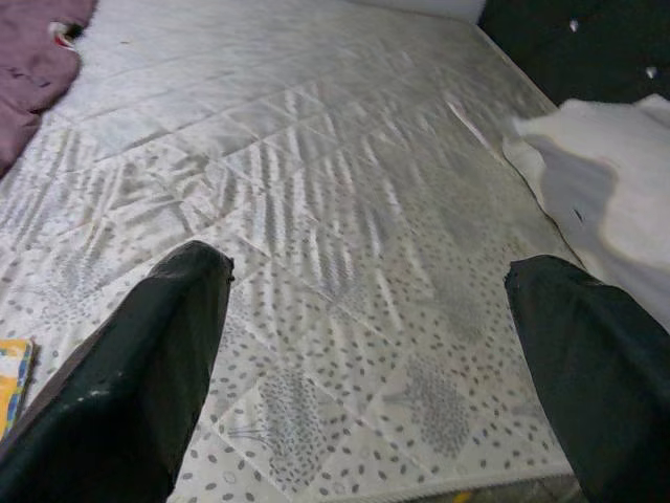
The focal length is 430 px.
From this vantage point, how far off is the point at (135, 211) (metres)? 0.544 metres
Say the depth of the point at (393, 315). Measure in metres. 0.523 metres
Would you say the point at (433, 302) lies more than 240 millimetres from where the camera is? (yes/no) Yes
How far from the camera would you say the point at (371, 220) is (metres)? 0.634 metres
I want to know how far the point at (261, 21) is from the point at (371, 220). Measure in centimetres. 70.6 centimetres
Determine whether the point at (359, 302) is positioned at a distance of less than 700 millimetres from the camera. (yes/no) Yes
